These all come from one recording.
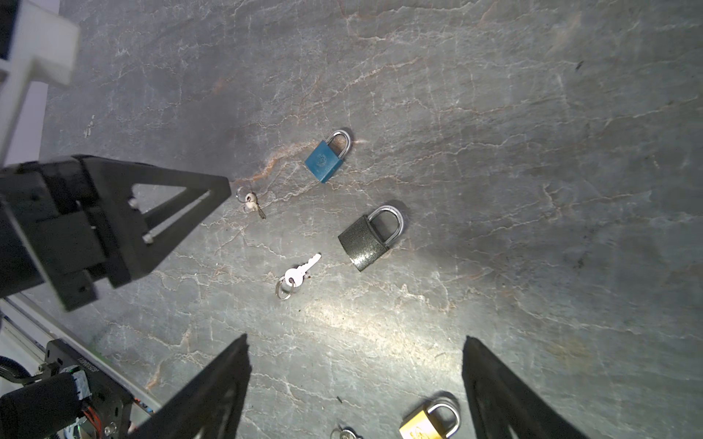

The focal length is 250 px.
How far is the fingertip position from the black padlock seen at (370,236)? 9.7 cm
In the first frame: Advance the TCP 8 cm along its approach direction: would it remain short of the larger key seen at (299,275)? yes
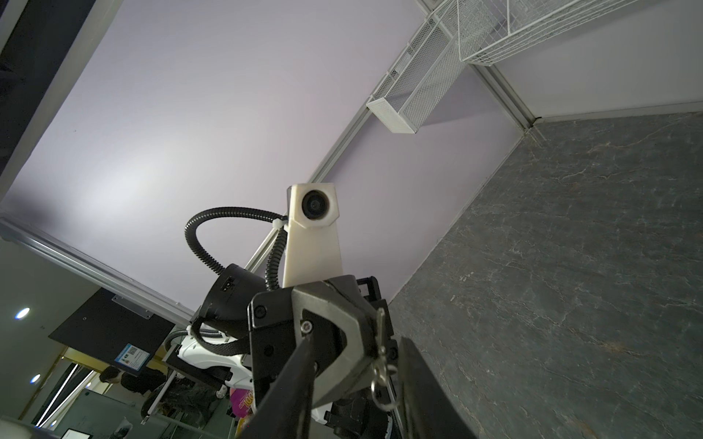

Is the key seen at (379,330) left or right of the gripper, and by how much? right: 1.2 cm
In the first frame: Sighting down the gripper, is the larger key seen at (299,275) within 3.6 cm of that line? no
